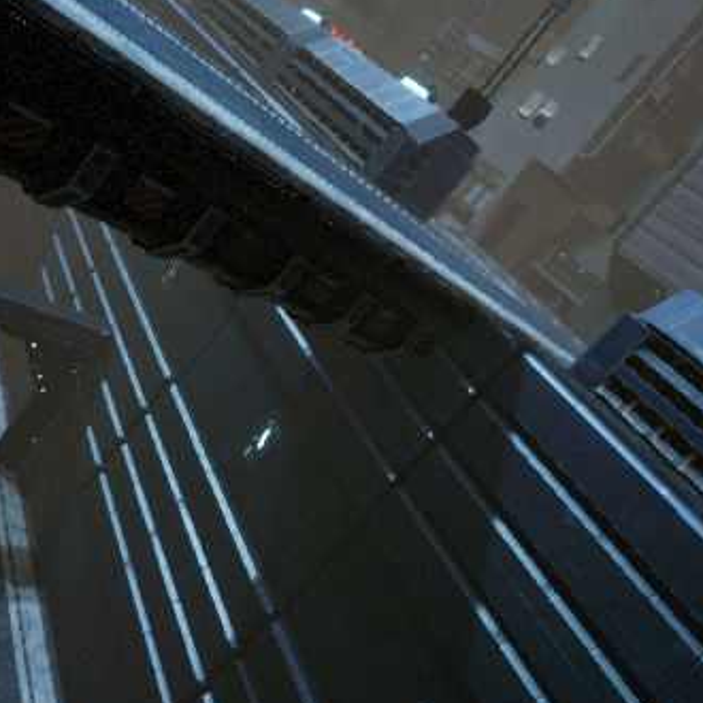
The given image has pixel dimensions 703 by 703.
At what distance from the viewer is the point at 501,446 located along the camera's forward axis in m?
9.61

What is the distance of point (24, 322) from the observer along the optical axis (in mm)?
15990

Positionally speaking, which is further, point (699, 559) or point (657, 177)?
point (657, 177)

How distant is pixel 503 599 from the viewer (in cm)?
897

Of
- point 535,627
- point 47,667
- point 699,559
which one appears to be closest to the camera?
point 699,559

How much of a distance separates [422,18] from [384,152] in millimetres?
23326

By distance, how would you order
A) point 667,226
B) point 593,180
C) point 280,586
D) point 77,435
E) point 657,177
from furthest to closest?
1. point 593,180
2. point 657,177
3. point 667,226
4. point 77,435
5. point 280,586

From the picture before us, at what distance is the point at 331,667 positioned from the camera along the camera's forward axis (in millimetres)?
10631

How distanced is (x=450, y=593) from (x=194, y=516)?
19.3ft

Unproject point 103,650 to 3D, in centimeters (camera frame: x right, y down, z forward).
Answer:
(-504, 607, 1430)

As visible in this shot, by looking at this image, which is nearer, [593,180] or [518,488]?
[518,488]

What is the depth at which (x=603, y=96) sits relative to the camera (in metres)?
25.1

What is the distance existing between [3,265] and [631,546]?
23.2 m

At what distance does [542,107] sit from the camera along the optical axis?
2687 cm

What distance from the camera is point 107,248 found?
19350 millimetres

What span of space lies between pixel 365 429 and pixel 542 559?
12.1ft

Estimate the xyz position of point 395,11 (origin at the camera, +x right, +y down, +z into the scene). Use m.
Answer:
(2.10, -16.22, 31.73)

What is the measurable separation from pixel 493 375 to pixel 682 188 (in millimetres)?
14195

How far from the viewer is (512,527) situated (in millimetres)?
9398

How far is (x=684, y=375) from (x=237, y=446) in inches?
323

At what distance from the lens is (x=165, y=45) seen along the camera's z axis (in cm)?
762

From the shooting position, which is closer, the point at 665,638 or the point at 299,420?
the point at 665,638

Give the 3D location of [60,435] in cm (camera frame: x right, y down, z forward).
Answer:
(-757, 215, 1808)
